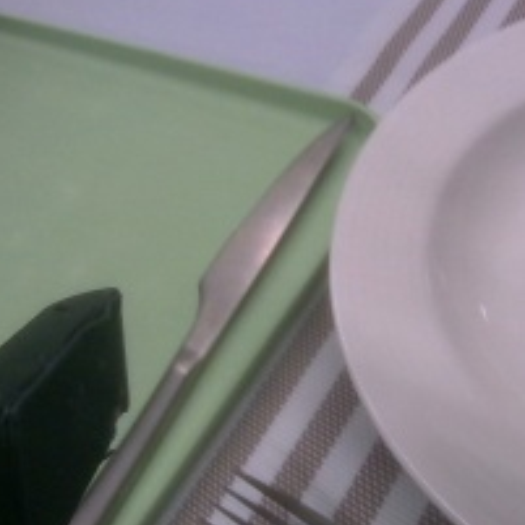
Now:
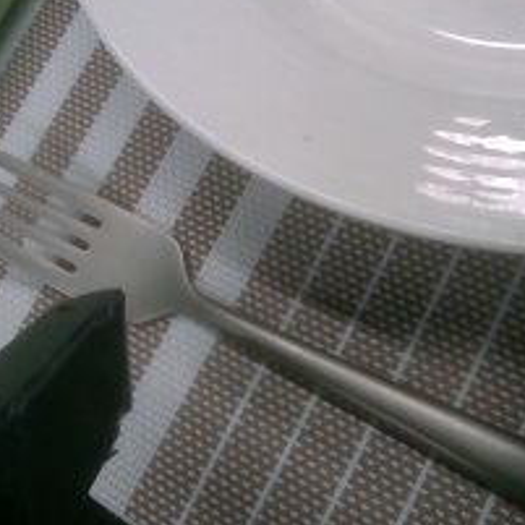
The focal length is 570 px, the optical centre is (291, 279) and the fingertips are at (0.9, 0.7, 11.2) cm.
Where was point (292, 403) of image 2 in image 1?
out of view
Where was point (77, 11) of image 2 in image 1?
[325, 341]
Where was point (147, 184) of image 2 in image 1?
[375, 515]
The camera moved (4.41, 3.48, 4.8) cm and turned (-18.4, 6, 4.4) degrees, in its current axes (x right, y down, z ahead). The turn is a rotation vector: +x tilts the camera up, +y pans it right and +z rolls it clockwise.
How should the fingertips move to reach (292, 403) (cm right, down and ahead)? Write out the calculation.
In image 1: out of view, so can't triangulate
Depth ≈ 12.0 cm
Right of the camera = (x - centre x) × depth / focal length = (292 - 291) × 12.0 / 570 = 0.0 cm
Down from the camera = (y - centre y) × depth / focal length = (403 - 279) × 12.0 / 570 = 2.6 cm
From the fingertips = (right, down, depth) - fingertips = (0.0, 2.6, 12.0) - (0.9, 0.7, 11.2) = (-0.9, 1.9, 0.8) cm
Between the fingers? no
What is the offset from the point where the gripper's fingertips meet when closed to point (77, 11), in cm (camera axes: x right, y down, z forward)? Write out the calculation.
In image 1: (325, 341)
Lens distortion: small
With the camera's turn undone = (325, 341) rotated by (18.4, -6, -4.4) degrees = (262, 155)
Disparity in x = 262 - 77 = 185 px
Pixels from centre = 262 - 291 = -29 px
Depth = (focal length × move right - pixels from centre × move ahead) / disparity = (570 × 4.41 - (-29) × 4.8) / 185 = (2513.7 - (-139.2)) / 185 = 2652.9 / 185 = 14.3 cm
Right of the camera = (x - centre x) × depth / focal length = (77 - 291) × 14.3 / 570 = -5.4 cm
Down from the camera = (y - centre y) × depth / focal length = (11 - 279) × 14.3 / 570 = -6.7 cm
From the fingertips = (right, down, depth) - fingertips = (-5.4, -6.7, 14.3) - (0.9, 0.7, 11.2) = (-6.3, -7.4, 3.1) cm
Between the fingers? no
